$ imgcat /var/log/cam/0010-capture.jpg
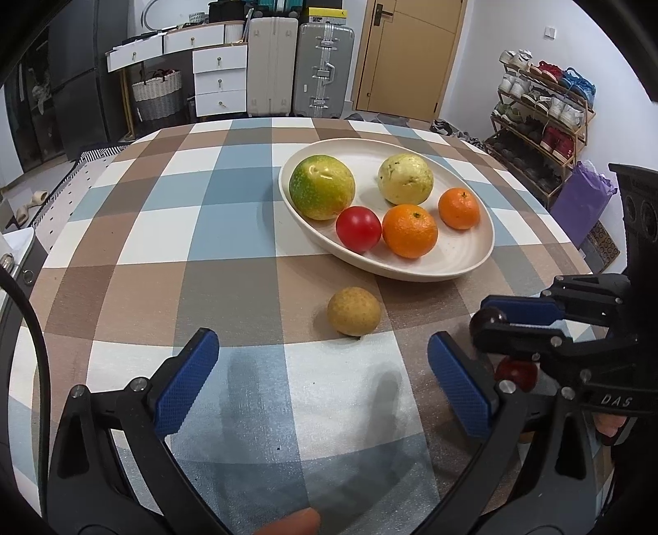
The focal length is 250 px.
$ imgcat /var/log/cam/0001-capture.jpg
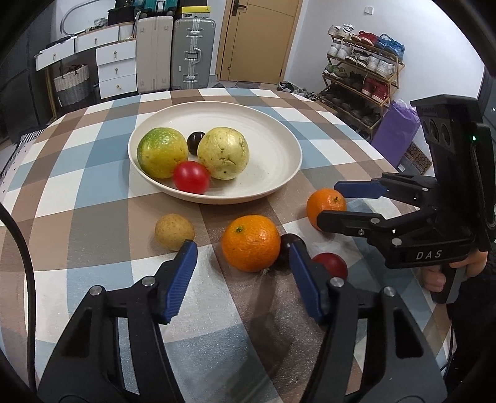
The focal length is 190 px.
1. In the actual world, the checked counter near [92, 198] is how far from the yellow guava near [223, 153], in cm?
16.2
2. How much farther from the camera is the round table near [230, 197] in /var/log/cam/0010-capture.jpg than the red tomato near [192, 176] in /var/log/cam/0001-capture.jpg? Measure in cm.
7.5
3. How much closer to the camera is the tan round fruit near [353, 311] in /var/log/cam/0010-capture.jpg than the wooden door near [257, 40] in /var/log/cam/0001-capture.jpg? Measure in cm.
175.7
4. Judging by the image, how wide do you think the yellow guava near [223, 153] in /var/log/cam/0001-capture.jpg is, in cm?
5.1
